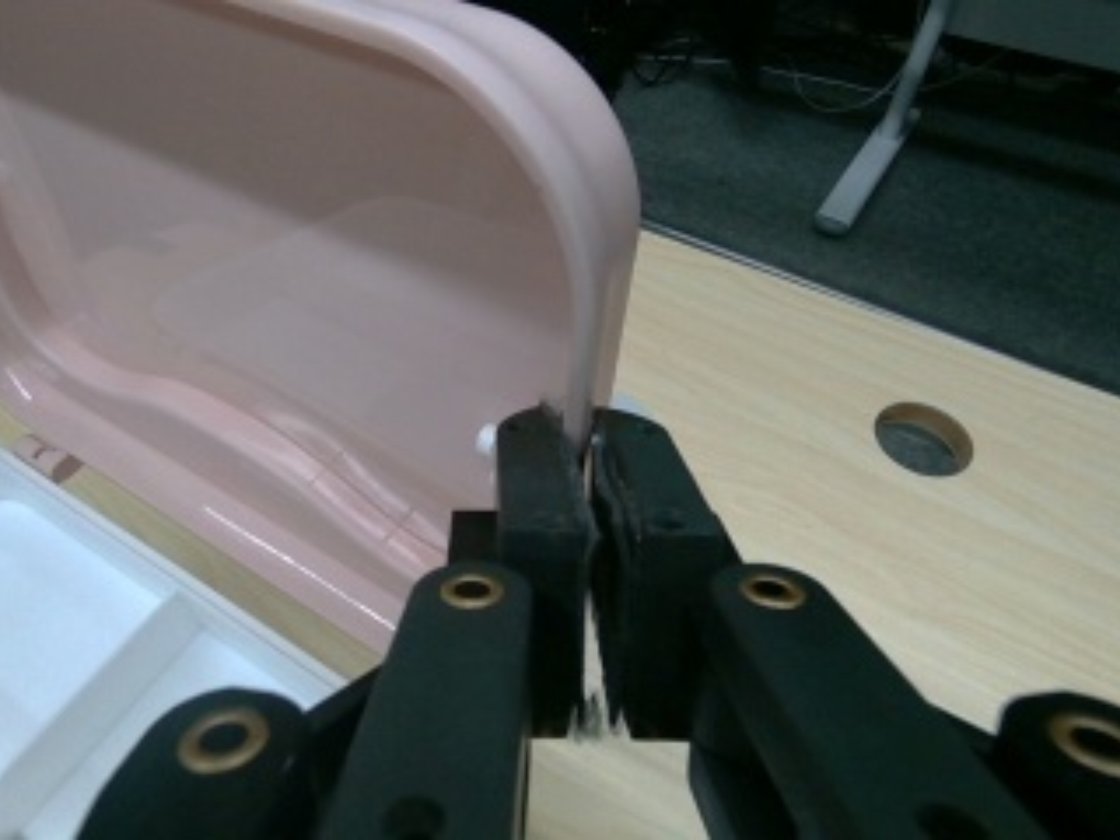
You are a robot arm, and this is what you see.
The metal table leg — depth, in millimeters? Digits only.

1520

